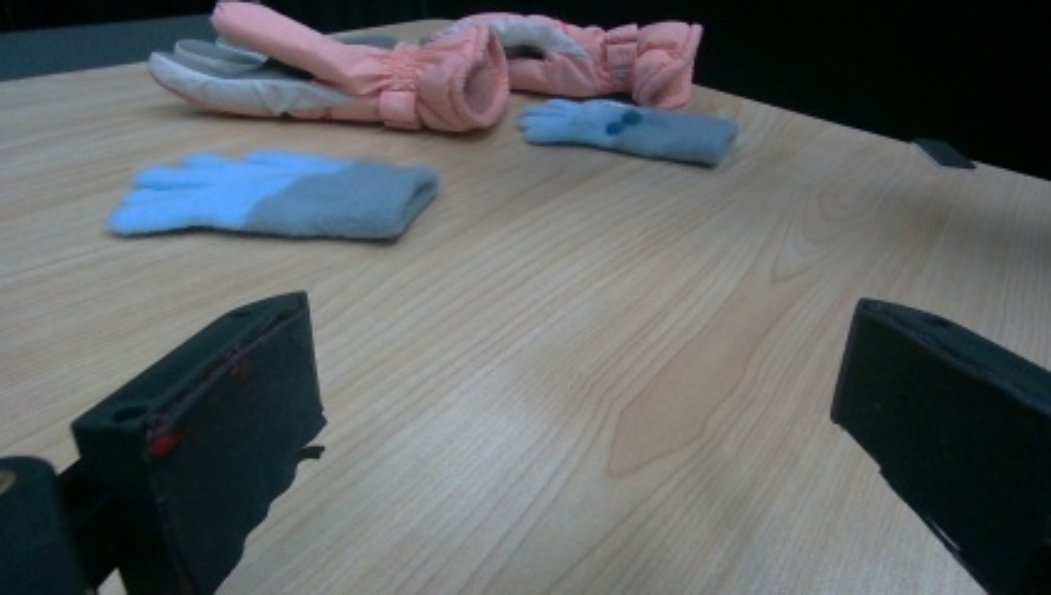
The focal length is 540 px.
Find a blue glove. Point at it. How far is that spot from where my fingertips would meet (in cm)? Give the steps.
Where the fingertips would meet: pixel (571, 333), depth ≈ 11.4 cm
Blue glove: pixel (301, 194), depth ≈ 23.9 cm
Forward = object depth - fingertip depth = 23.9 - 11.4 = 12.5 cm
Right of the fingertips ≈ -11.0 cm
Down from the fingertips ≈ -5.4 cm
Distance = sqrt(forward^2 + right^2 + down^2) = sqrt(12.5^2 + (-11.0)^2 + (-5.4)^2) = 17.5 cm
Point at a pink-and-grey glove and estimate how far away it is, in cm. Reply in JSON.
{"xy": [571, 60], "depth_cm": 37.9}
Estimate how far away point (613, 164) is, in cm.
31.6
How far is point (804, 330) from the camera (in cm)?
20.5
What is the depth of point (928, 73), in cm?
39.1
